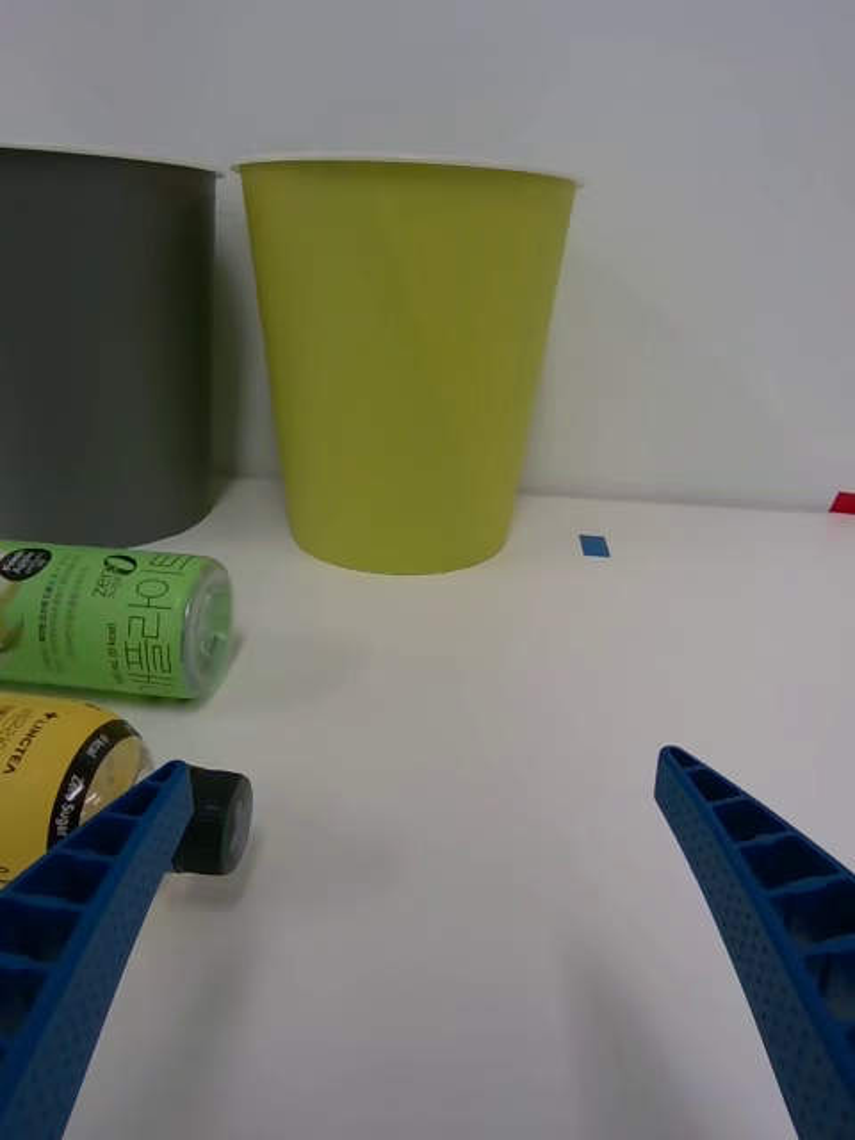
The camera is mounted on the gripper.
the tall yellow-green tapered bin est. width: 16 cm
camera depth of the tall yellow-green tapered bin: 37 cm
